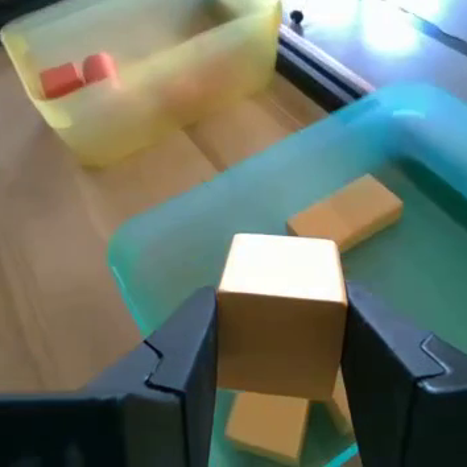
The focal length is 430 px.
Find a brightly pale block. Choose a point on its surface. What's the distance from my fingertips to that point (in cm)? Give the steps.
Where the fingertips would meet: at (274, 304), depth ≈ 10.9 cm
Brightly pale block: at (281, 288), depth ≈ 9.5 cm
Forward = object depth - fingertip depth = 9.5 - 10.9 = -1.4 cm
Right of the fingertips ≈ 0.0 cm
Down from the fingertips ≈ -0.6 cm
Straight-line distance = sqrt(forward^2 + right^2 + down^2) = sqrt((-1.4)^2 + 0.0^2 + (-0.6)^2) = 1.5 cm
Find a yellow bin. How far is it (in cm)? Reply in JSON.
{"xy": [205, 63], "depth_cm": 29.5}
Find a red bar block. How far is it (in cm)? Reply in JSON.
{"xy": [61, 79], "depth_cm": 33.3}
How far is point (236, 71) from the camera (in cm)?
31.7
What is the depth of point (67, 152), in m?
0.335
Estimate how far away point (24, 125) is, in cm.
36.2
